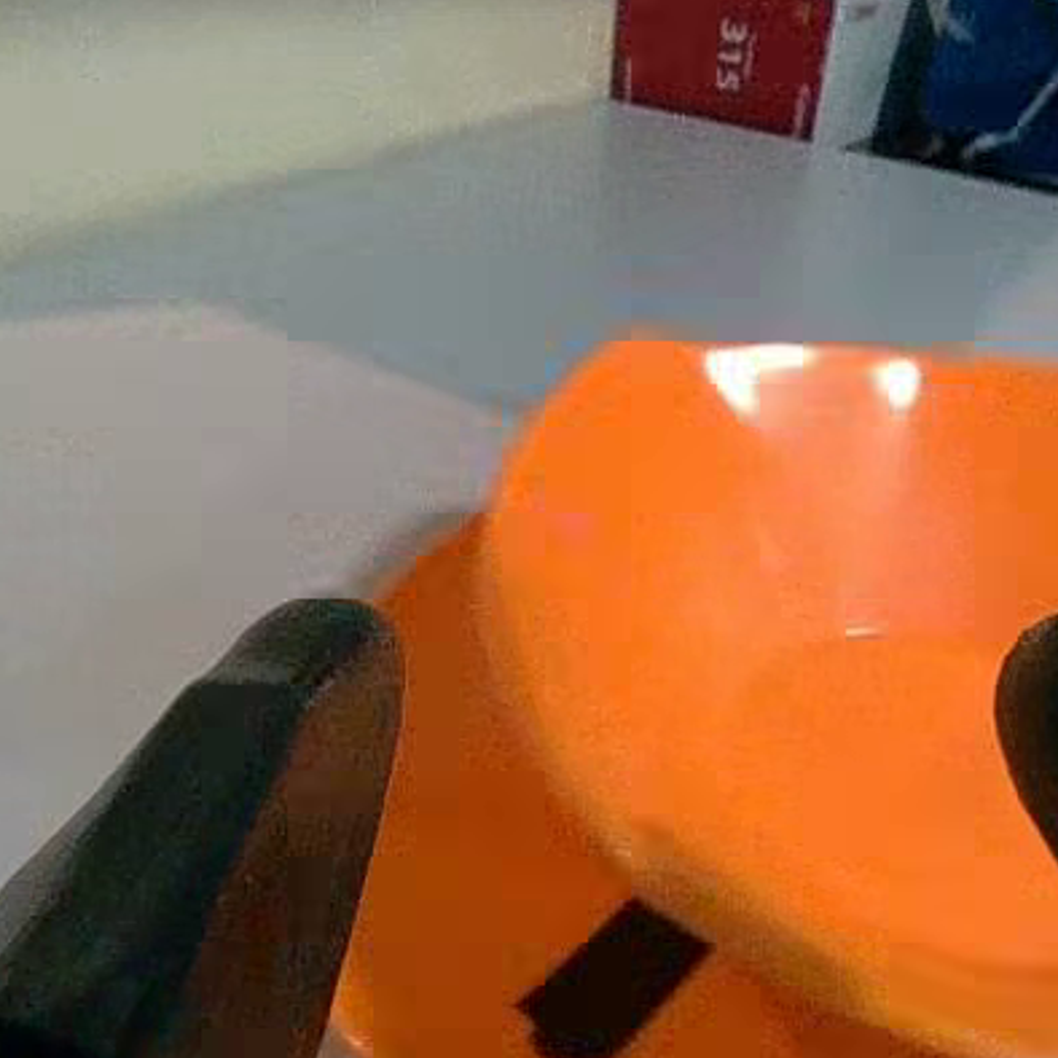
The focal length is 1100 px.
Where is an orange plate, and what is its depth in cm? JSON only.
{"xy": [772, 562], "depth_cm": 24.4}
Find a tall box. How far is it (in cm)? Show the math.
Pixel: (788, 57)
Edge pixels: (615, 41), (891, 62)
Apparent span = sqrt((891 - 615)^2 + (62 - 41)^2) = 277 px
Real span: about 19.5 cm
Depth = focal length * real span / apparent span = 1100 * 19.5 / 277 = 77.4 cm
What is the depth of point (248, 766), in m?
0.068
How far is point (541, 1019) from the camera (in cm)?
16.8
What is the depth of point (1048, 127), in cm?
72.7
